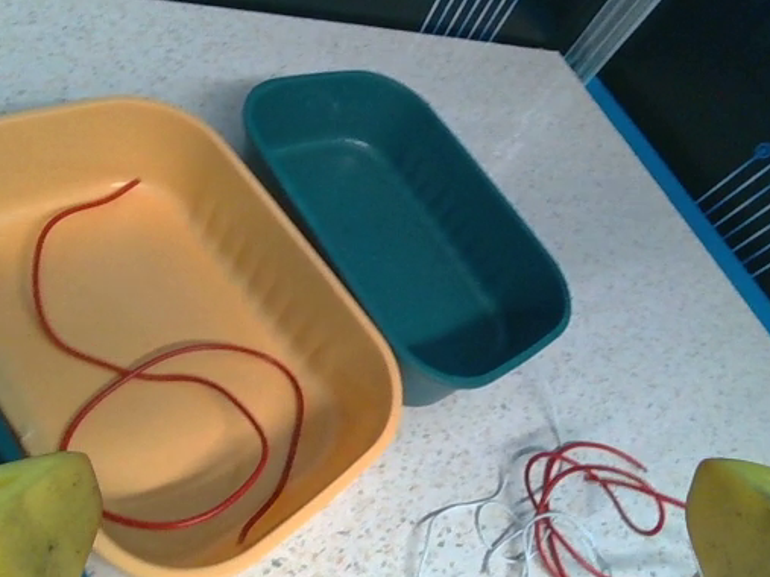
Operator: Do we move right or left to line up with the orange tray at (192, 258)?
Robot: left
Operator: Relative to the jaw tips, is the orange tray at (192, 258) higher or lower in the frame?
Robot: Higher.
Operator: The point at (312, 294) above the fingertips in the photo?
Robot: Yes.
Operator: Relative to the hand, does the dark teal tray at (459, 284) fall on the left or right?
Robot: right
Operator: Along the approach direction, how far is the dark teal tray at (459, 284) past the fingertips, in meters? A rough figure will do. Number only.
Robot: 0.34
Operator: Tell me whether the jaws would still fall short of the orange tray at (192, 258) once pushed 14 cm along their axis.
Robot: Yes.
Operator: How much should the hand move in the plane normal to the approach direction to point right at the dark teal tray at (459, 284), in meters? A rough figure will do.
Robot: 0.05 right, then 0.14 down
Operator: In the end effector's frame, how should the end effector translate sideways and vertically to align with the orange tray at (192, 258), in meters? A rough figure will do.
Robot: 0.12 left, then 0.09 down
